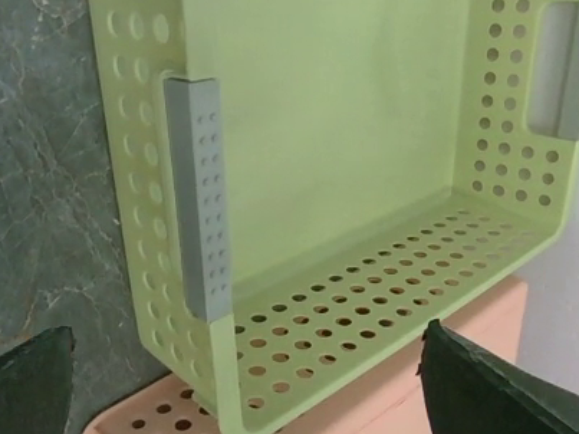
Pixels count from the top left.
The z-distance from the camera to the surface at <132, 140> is 9 inches.
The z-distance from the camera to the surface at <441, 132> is 17 inches.
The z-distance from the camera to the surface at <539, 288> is 18 inches.
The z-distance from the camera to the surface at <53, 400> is 5 inches.
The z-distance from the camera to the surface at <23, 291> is 10 inches.
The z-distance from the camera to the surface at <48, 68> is 9 inches.
